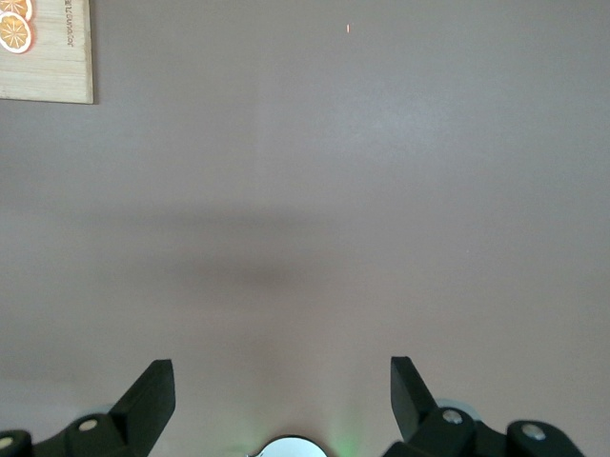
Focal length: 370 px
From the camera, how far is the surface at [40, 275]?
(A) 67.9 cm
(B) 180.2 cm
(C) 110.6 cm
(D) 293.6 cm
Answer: (A) 67.9 cm
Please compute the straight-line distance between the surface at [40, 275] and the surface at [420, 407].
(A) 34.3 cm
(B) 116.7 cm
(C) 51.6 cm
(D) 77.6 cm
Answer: (D) 77.6 cm
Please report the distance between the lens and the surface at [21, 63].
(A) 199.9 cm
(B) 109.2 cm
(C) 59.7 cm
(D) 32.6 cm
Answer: (C) 59.7 cm
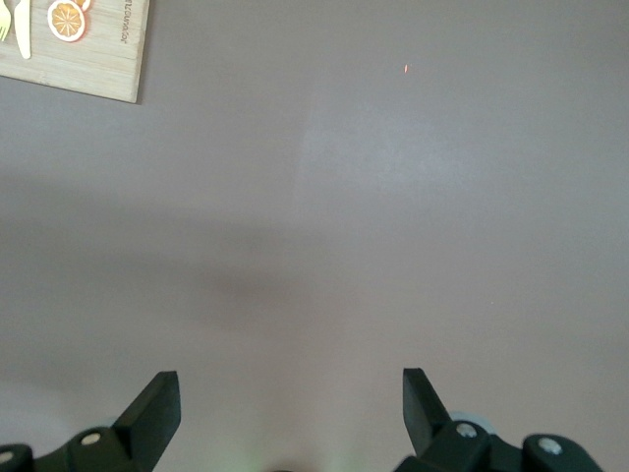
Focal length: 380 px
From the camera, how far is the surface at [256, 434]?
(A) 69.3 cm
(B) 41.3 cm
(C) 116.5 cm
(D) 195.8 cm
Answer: (A) 69.3 cm
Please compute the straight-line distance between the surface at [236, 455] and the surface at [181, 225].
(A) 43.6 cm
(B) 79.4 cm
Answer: (A) 43.6 cm
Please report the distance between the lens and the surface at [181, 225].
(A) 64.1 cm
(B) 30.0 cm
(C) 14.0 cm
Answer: (A) 64.1 cm
